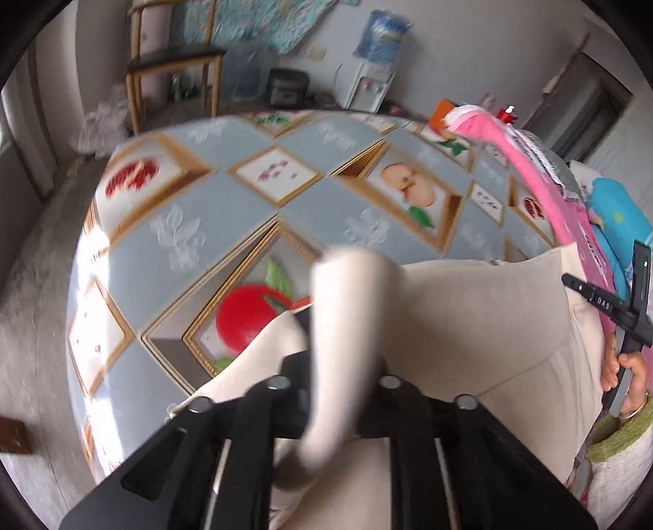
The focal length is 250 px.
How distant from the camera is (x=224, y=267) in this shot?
153mm

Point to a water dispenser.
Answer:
(367, 85)

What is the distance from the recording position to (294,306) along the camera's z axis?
15.4 centimetres

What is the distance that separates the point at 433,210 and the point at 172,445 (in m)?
0.277

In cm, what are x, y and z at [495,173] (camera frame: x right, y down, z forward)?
(29.6, -17.8, 34.1)

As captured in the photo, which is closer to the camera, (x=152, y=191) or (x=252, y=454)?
(x=252, y=454)

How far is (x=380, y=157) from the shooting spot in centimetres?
26.5

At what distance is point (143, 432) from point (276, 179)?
0.213 metres

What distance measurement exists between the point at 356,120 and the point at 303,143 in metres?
0.115

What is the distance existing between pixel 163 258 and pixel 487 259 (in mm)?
300

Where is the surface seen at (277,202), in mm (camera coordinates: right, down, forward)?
(-39, -57, 192)

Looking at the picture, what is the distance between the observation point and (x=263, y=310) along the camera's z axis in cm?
14.7

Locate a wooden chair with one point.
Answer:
(171,65)

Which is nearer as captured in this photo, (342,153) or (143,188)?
(143,188)

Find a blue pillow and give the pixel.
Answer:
[616,220]

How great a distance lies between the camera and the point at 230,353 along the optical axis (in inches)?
5.11

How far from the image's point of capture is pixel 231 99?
1.092 metres

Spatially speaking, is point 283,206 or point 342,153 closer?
point 283,206

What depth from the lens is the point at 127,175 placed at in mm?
165

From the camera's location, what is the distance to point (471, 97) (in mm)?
1444
